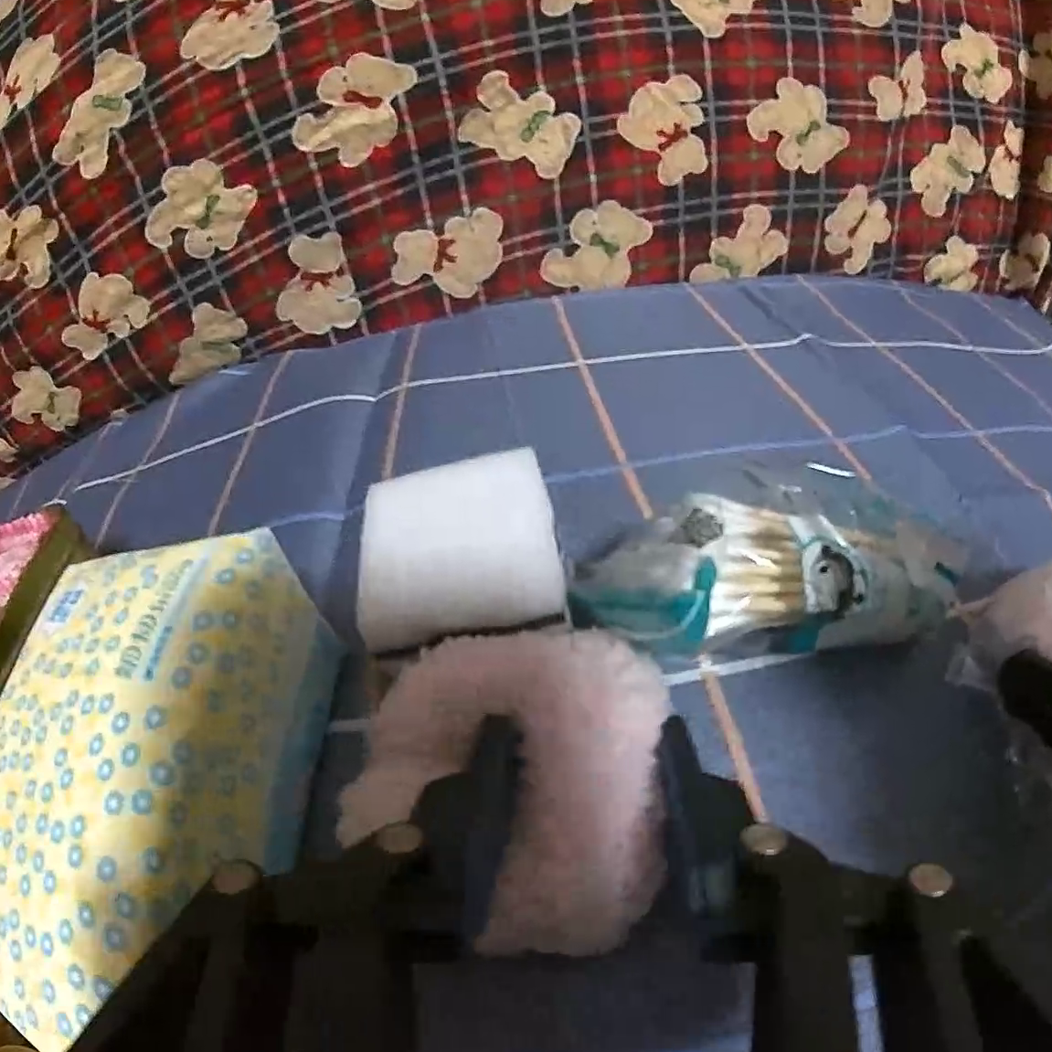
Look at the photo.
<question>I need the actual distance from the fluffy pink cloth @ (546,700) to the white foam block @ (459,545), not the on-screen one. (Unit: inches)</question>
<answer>Straight line: 1.8 in.</answer>
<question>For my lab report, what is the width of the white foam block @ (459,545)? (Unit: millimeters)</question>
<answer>Close to 54 mm.</answer>
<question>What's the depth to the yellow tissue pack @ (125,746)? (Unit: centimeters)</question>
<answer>7.5 cm.</answer>
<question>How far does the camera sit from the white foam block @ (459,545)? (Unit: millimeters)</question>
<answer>That's 132 mm.</answer>
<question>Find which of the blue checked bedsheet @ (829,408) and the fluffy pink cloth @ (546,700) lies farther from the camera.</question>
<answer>the blue checked bedsheet</answer>
